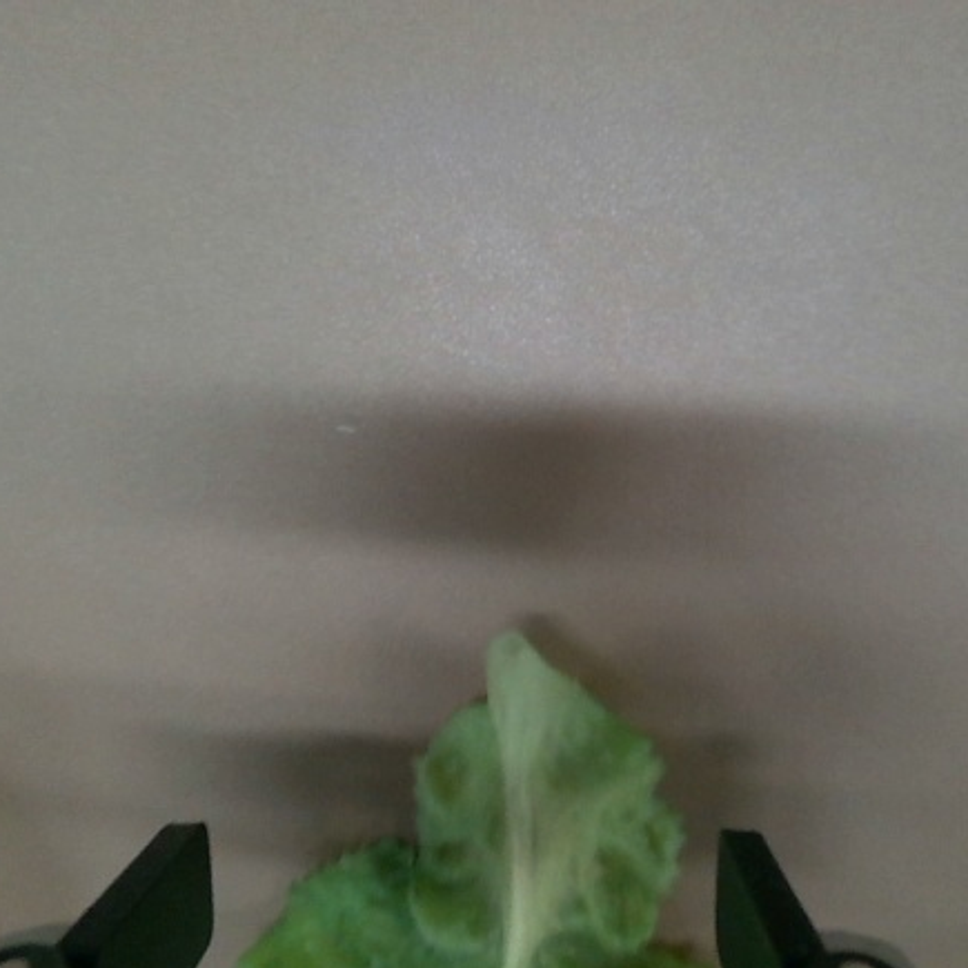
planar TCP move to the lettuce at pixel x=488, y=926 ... 0.2 cm right, 3.1 cm down
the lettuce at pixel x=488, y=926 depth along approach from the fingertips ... 2.5 cm
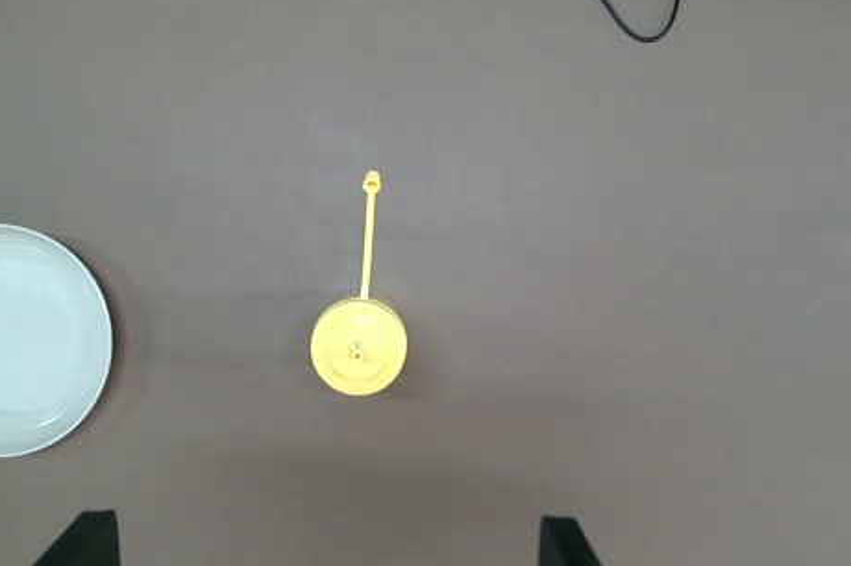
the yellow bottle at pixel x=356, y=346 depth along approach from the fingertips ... 28.8 cm
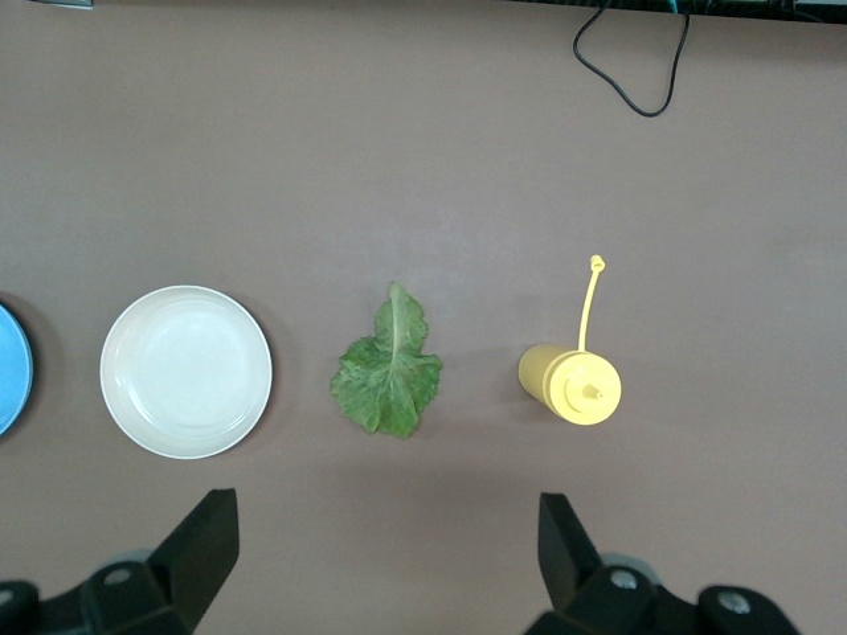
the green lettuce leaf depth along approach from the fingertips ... 41.3 cm
